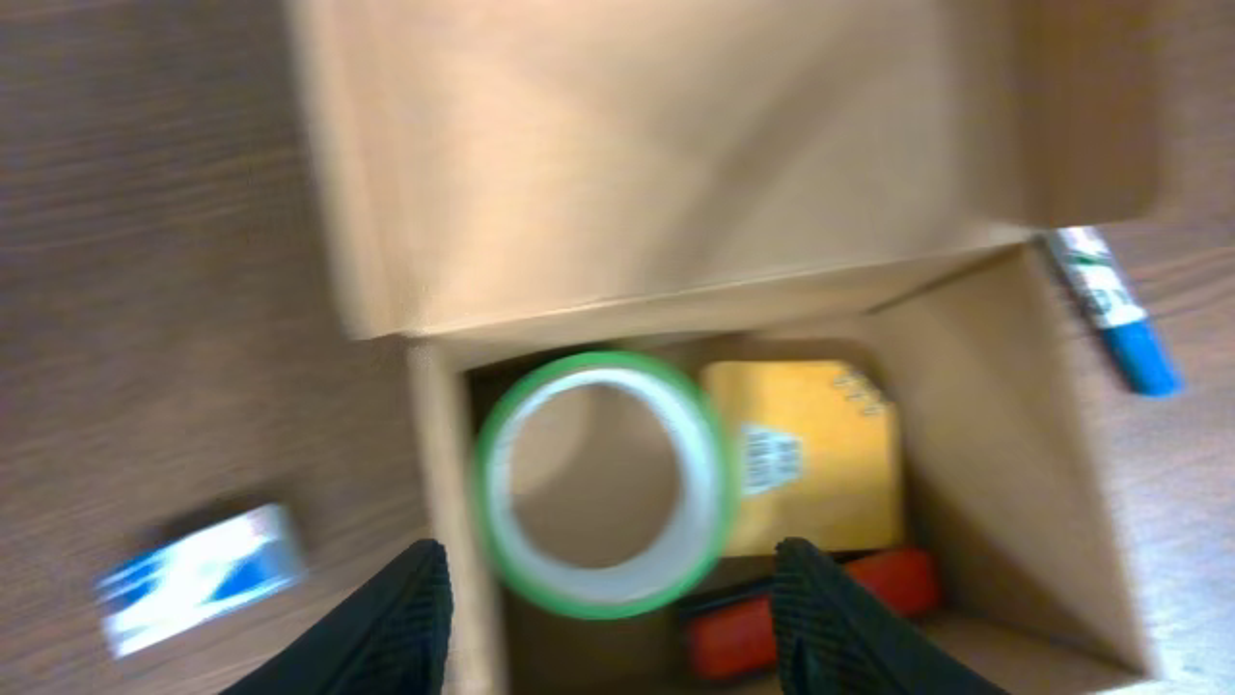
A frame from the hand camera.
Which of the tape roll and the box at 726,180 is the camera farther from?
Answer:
tape roll
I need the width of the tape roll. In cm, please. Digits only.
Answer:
9
